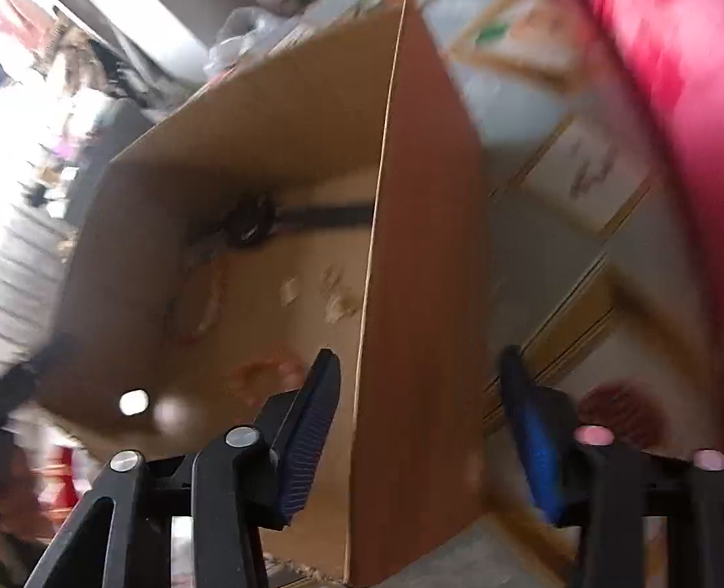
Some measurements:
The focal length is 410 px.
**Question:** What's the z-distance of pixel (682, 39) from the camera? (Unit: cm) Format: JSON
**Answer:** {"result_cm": 15.1}

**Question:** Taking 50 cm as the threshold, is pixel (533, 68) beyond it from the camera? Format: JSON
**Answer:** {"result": false}

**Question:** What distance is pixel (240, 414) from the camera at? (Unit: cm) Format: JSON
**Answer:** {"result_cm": 24.7}

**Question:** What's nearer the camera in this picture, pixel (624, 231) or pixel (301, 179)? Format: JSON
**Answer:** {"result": "pixel (624, 231)"}

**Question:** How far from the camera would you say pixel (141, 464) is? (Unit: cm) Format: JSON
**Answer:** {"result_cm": 7.3}

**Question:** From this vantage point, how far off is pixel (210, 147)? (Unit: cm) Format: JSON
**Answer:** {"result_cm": 25.5}

